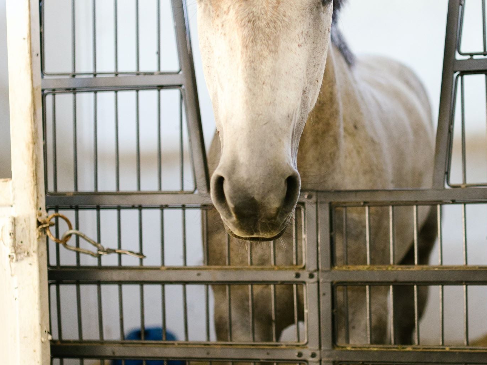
Range to the metal chain seen at (81, 235), in cm? Just the number.
152
